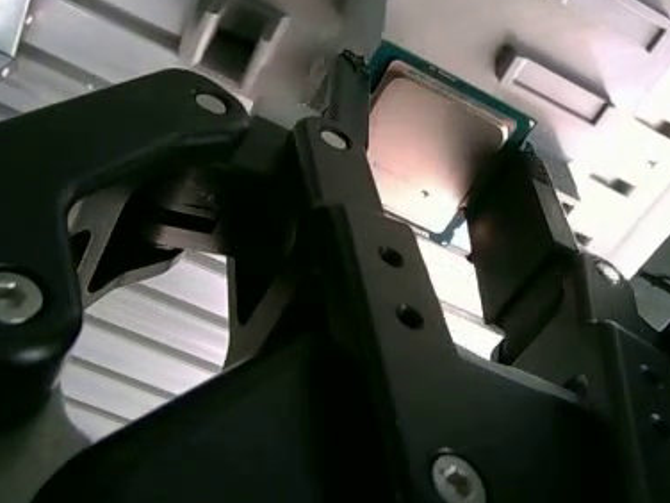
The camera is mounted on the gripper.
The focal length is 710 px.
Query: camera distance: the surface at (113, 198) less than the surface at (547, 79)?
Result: Yes
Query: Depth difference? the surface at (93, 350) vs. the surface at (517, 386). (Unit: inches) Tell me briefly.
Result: Approximately 15.5 inches.
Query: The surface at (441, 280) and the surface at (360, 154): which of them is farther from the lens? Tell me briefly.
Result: Looks like the surface at (441, 280).
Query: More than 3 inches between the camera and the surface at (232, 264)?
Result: Yes
